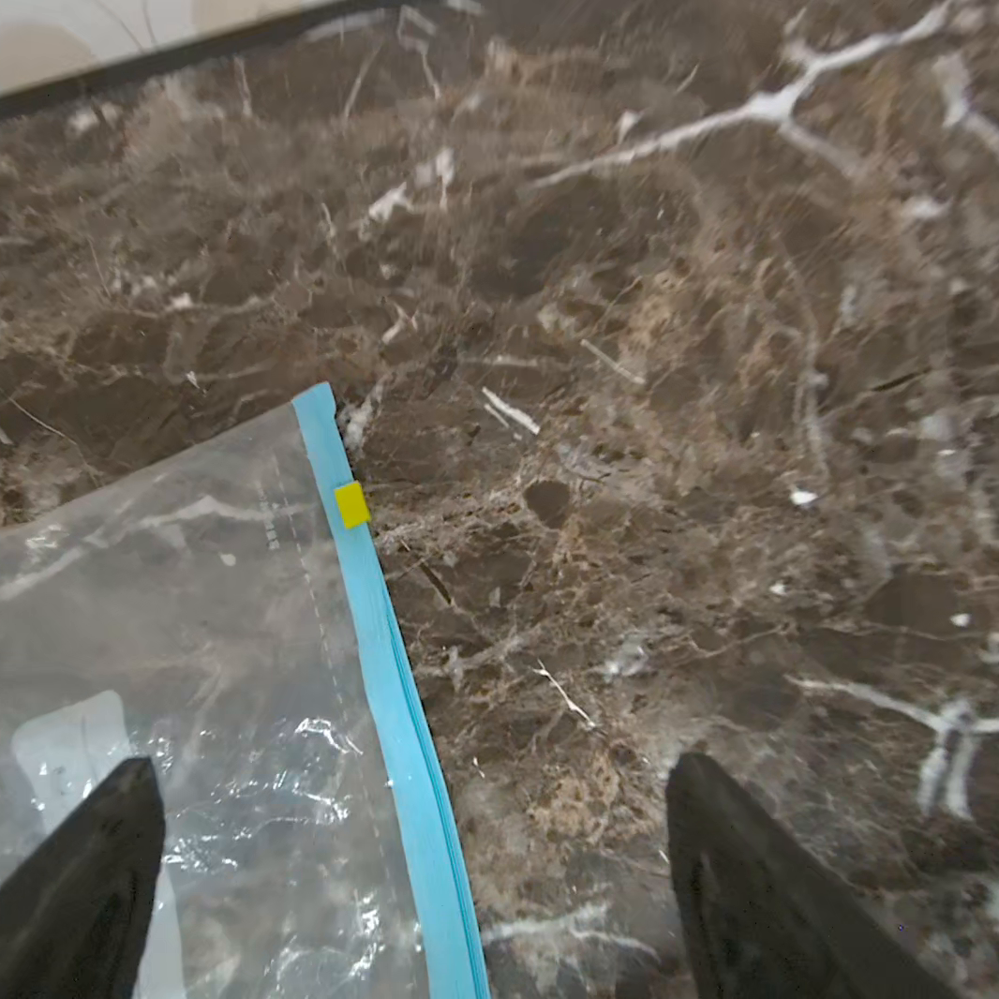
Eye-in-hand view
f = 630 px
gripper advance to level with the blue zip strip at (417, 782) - 7 cm
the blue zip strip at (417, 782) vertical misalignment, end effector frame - down 10 cm
